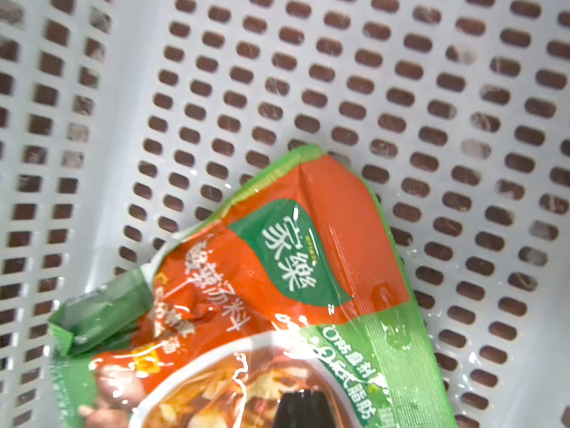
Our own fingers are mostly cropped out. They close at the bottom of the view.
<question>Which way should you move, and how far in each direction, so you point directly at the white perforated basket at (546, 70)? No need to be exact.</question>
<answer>About 83mm right and 76mm up.</answer>
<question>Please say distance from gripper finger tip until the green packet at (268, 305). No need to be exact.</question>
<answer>Around 34mm, I'd say.</answer>
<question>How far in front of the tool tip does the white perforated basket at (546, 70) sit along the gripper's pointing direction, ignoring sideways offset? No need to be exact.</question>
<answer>Around 66mm forward.</answer>
